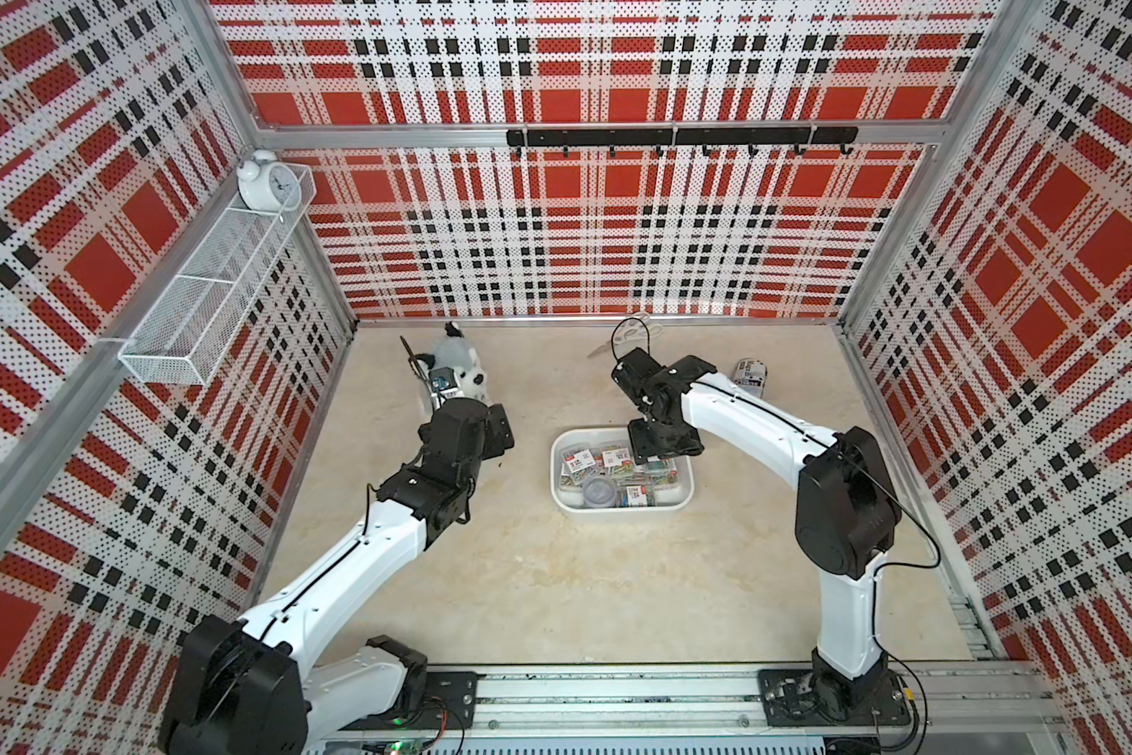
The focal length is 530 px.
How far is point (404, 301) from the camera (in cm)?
124.8
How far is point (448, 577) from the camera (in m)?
0.861
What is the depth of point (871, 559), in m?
0.550
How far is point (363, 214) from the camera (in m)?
1.058
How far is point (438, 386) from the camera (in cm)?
70.3
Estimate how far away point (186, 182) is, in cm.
77.4
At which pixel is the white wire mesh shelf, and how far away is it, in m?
(185, 340), 0.695 m
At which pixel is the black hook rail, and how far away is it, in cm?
(656, 138), 90.4 cm
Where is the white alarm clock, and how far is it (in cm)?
(264, 184), 81.1 cm
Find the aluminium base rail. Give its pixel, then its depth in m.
(621, 725), 0.741 m
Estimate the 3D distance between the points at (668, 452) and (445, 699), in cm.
47.5
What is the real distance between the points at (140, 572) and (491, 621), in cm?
47.1
